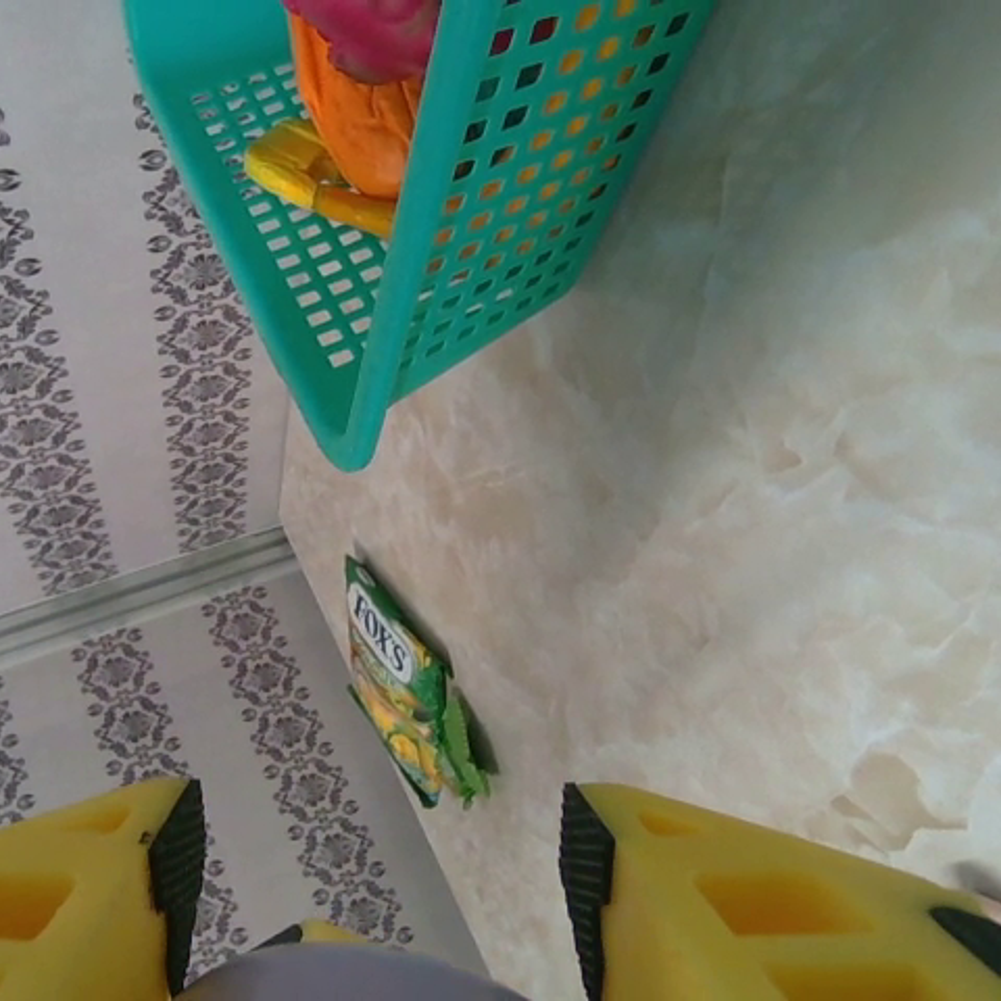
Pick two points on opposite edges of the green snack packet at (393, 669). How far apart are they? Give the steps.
Actual size ~ 17.0 cm
Opposite edges: (348, 598), (473, 796)
Size in the image = sqrt((473 - 348)**2 + (796 - 598)**2) = 234 px
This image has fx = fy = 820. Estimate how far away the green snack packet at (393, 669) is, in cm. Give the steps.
Distance from the camera = focal length * actual size / size in the image = 820 * 17.0 / 234 = 59.6 cm
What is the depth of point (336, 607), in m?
0.756
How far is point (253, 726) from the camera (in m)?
0.800
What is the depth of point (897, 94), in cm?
18.5
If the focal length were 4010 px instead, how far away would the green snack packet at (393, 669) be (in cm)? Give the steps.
Distance from the camera = focal length * actual size / size in the image = 4010 * 17.0 / 234 = 291.3 cm
